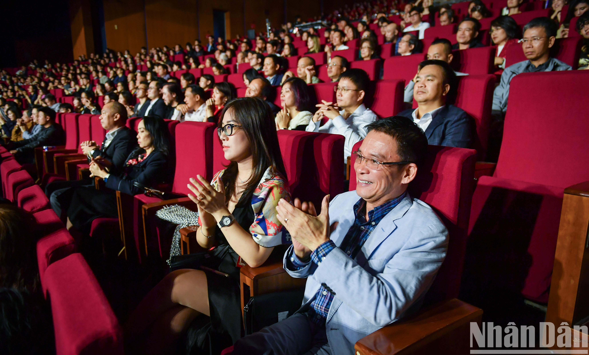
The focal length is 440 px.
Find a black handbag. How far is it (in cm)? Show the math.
Pixel: (270, 309)
Opposite edges: (243, 321), (304, 293)
Size in pixels = sqrt((304 - 243)**2 + (321 - 293)**2) = 67 px
Real size ~ 19.7 cm
Distance = focal length * real size / size in pixels = 440 * 19.7 / 67 = 129.4 cm
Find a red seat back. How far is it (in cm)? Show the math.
Pixel: (447, 203)
Opposite edges: (437, 145), (455, 296)
Size in pixels = sqrt((455 - 437)**2 + (296 - 145)**2) = 152 px
Real size ~ 41.2 cm
Distance = focal length * real size / size in pixels = 440 * 41.2 / 152 = 119.3 cm
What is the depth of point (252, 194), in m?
1.43
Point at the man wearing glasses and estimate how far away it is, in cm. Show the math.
Pixel: (535, 63)
Opposite edges: (492, 115), (553, 22)
Size in pixels = sqrt((553 - 492)**2 + (115 - 22)**2) = 111 px
Real size ~ 61.2 cm
Distance = focal length * real size / size in pixels = 440 * 61.2 / 111 = 242.6 cm
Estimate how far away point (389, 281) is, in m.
1.03
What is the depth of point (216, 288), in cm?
131.2
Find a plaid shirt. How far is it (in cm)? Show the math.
Pixel: (347, 247)
Opposite edges: (309, 318), (406, 193)
Size in pixels = sqrt((406 - 309)**2 + (318 - 193)**2) = 158 px
Real size ~ 43.5 cm
Distance = focal length * real size / size in pixels = 440 * 43.5 / 158 = 121.1 cm
